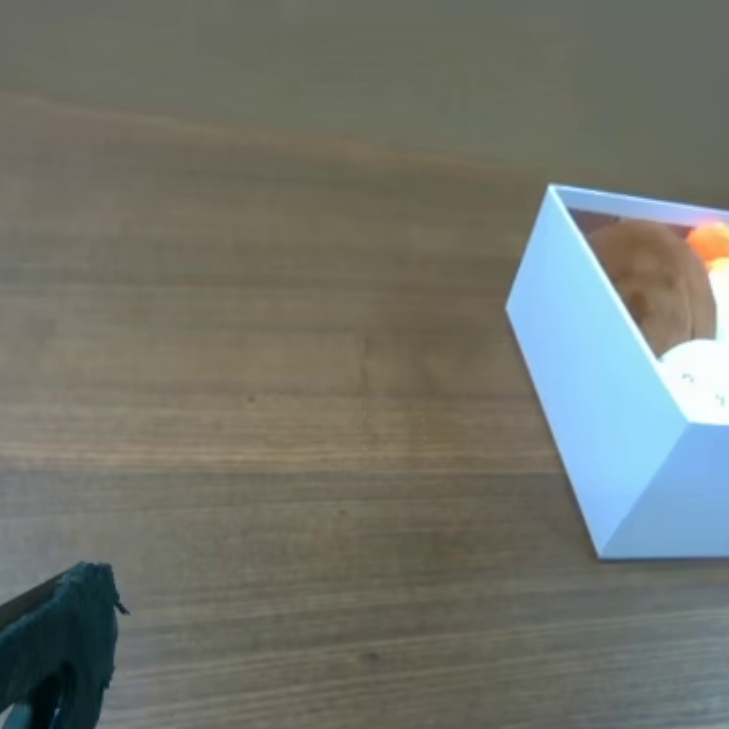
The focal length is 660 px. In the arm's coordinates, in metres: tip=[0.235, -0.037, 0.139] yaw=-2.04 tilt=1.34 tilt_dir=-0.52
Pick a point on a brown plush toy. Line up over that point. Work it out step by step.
Brown plush toy: at (651, 264)
Spot straight below the gripper: below the picture
Gap right in the picture ≈ 0.128 m
Gap up in the picture ≈ 0.241 m
Picture right, in the arm's axes = (cos(yaw), sin(yaw)) = (cos(-2.04), sin(-2.04)) = (-0.452, -0.892)
Picture up, in the arm's axes = (-sin(yaw), cos(yaw)) = (0.892, -0.452)
Move = gap right × picture right + gap up × picture up = 0.128 × (-0.452, -0.892) + 0.241 × (0.892, -0.452) = (0.157, -0.223) m
Goal = tip + move = (0.235, -0.037) + (0.157, -0.223) = (0.392, -0.260) m
Length of the move = √(0.157² + (-0.223)²) = 0.273 m
Lined up already (within 0.02 m)? 0.273 ≥ 0.02, so no
